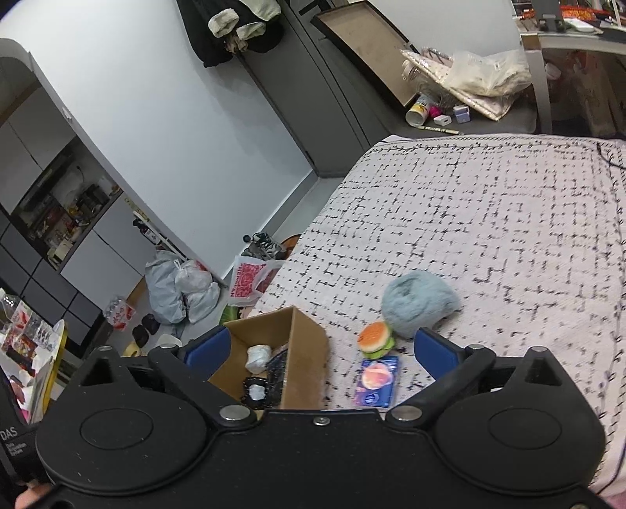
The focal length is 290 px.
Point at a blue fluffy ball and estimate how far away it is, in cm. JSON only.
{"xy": [419, 303], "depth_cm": 32.8}
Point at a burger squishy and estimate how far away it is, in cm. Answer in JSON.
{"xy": [376, 338], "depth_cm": 35.7}
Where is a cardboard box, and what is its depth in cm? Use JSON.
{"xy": [309, 352], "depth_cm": 37.1}
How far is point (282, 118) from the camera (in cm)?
159.1
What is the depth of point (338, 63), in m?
0.74
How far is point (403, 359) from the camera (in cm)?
35.8
